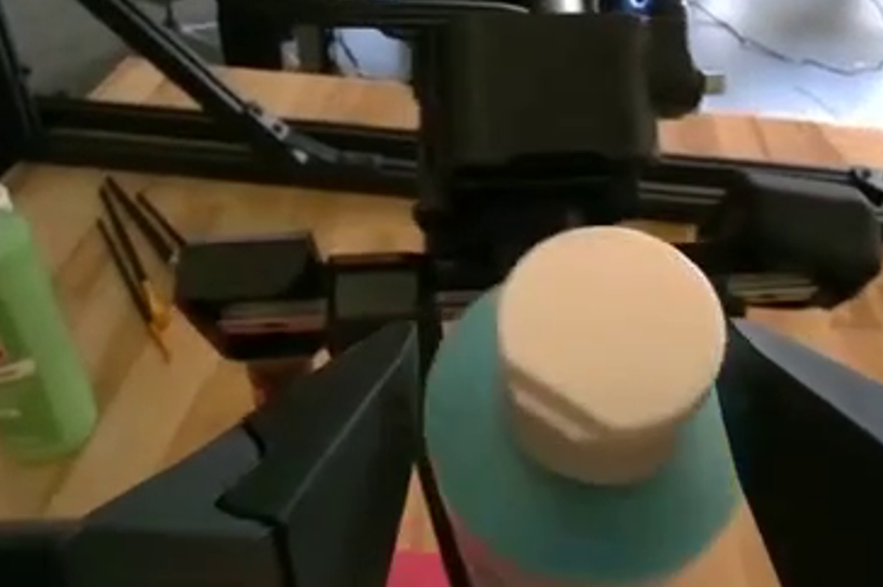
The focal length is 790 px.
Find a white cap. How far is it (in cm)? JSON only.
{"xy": [610, 326], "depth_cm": 9.2}
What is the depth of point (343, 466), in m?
0.071
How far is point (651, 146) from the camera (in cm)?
17.3
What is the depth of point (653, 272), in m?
0.095
